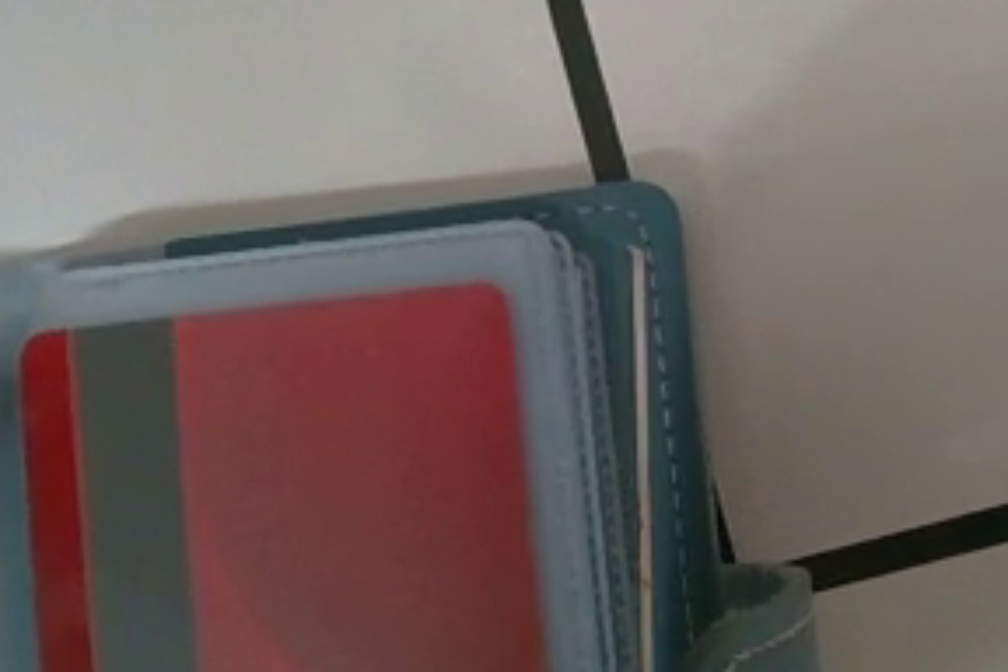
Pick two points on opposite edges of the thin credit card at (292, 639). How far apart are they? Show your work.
Actual size ≈ 5.4 cm
Opposite edges: (45, 663), (539, 617)
Apparent size = √((539 − 45)² + (663 − 617)²) = 496 px
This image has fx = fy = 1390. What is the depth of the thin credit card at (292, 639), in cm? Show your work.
Depth = focal length × actual size ÷ apparent size = 1390 × 5.4 ÷ 496 = 15.1 cm
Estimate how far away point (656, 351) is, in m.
0.147
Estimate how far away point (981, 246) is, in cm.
15.1
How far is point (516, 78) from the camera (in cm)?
15.9
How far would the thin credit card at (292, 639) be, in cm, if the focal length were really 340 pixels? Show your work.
Depth = focal length × actual size ÷ apparent size = 340 × 5.4 ÷ 496 = 3.7 cm
